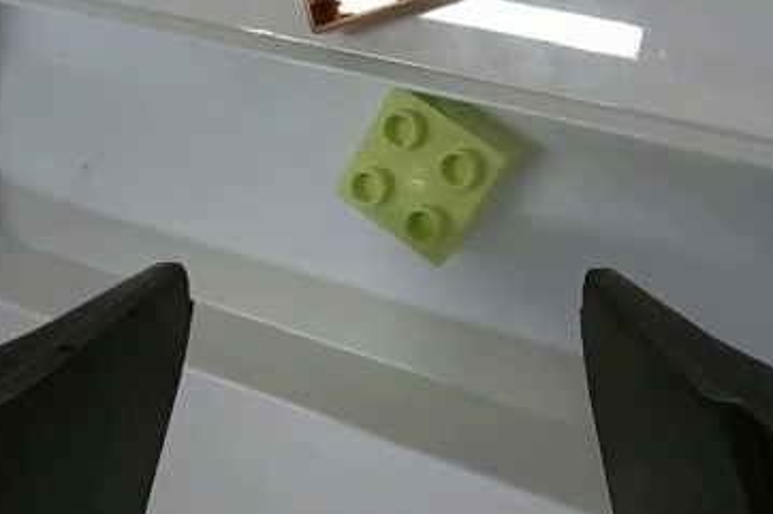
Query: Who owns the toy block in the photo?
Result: The photo can't show who owns the block.
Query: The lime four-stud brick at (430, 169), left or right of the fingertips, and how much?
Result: 0.9 cm right.
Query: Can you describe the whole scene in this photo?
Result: A light green toy brick with four round studs sits in a pale, shallow channel or tray. Two dark gripper fingers reach in from the lower left and lower right, and part of a copper-coloured object shows at the top edge.
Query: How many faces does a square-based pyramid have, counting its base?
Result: Five
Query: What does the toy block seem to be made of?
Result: Plastic
